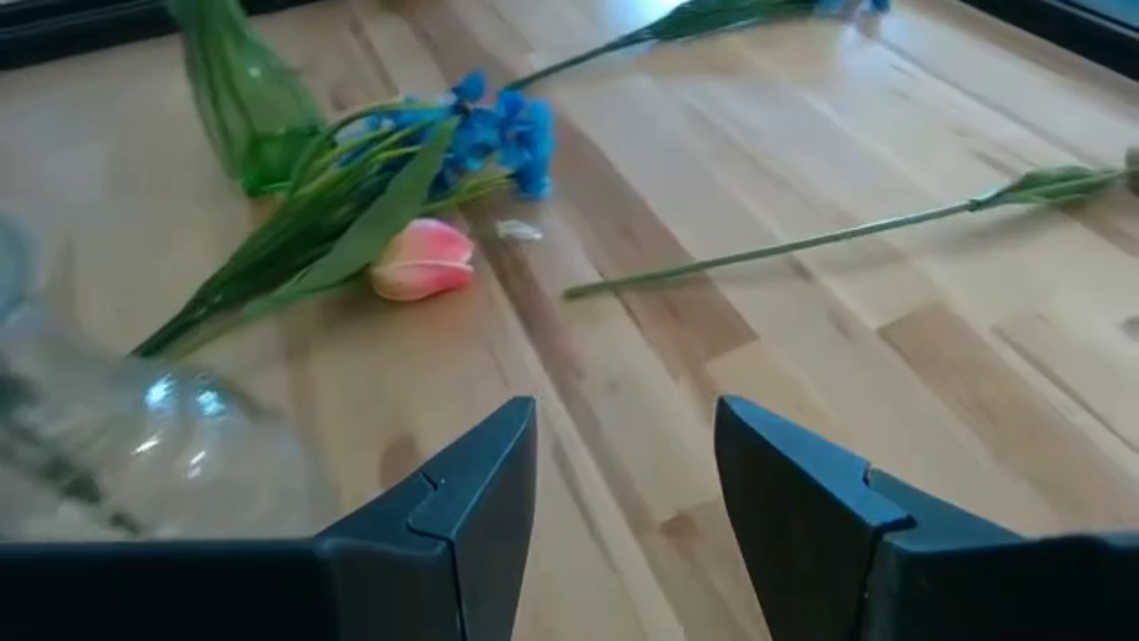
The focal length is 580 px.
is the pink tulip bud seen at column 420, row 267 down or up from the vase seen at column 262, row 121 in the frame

Down.

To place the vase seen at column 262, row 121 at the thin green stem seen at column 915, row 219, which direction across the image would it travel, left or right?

Right.

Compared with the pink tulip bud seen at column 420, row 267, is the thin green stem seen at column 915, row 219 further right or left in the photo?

Right.

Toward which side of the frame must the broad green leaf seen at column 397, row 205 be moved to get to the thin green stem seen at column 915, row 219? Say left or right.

Right.

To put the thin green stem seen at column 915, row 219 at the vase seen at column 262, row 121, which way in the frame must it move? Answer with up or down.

Up.

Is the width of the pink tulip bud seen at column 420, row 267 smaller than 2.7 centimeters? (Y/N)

N.

